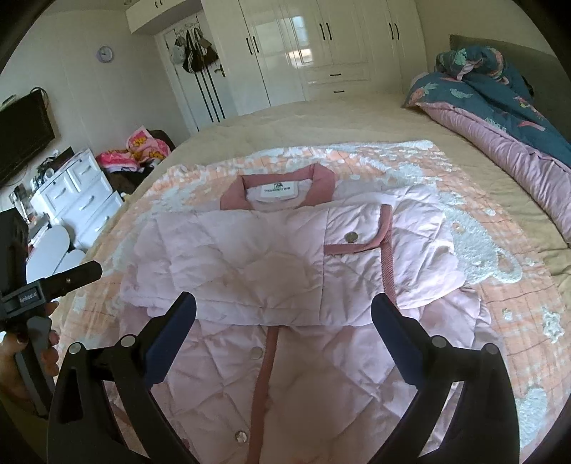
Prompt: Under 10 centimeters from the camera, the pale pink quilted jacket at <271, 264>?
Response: No

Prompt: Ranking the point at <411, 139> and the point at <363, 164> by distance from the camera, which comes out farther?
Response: the point at <411, 139>

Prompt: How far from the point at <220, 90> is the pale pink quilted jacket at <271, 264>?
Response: Somewhere around 310.5 centimeters.

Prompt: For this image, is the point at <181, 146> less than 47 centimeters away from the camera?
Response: No

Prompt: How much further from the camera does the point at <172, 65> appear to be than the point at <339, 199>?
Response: The point at <172, 65> sits 178.0 centimeters further back.

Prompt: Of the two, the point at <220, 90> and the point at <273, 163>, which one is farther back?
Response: The point at <220, 90> is farther.

